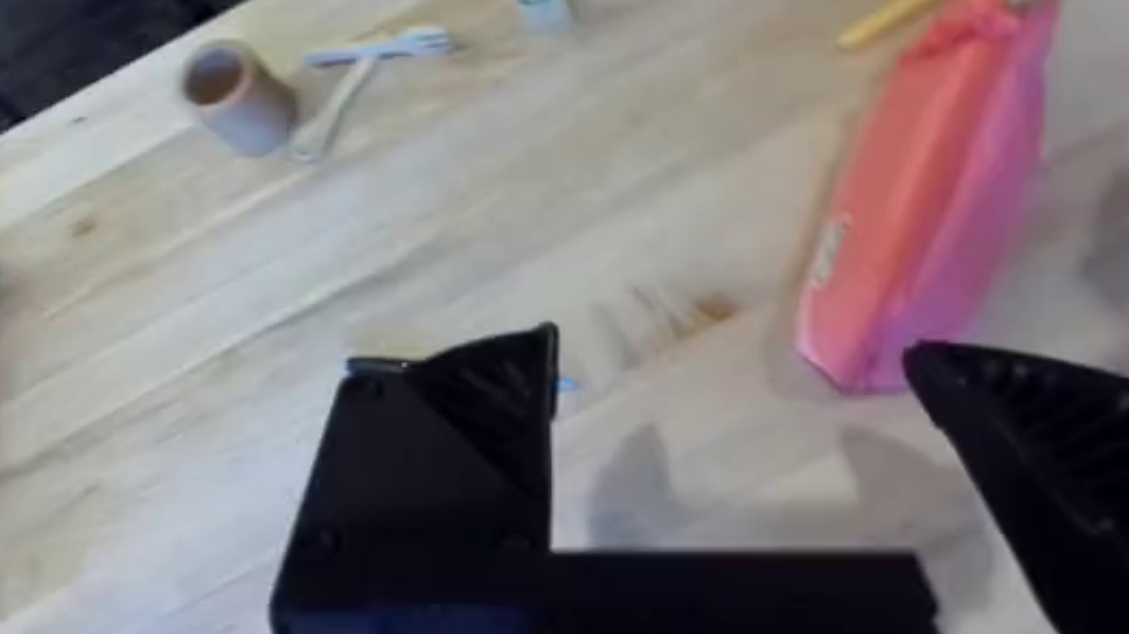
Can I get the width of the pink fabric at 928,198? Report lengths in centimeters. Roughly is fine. Around 8 cm, I'd say.
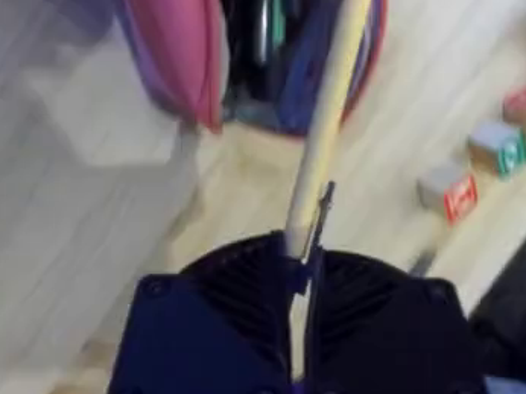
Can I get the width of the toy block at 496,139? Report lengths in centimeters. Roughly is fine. Around 5 cm, I'd say.
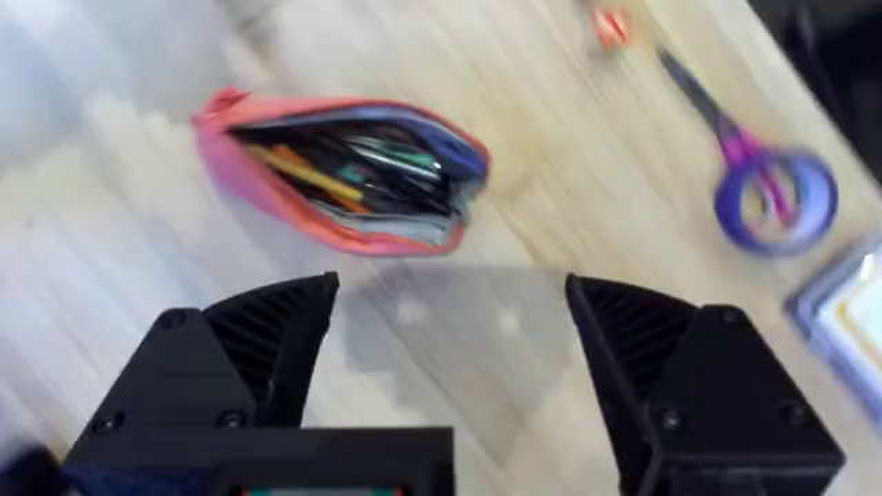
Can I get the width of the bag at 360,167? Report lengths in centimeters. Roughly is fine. Around 10 cm, I'd say.
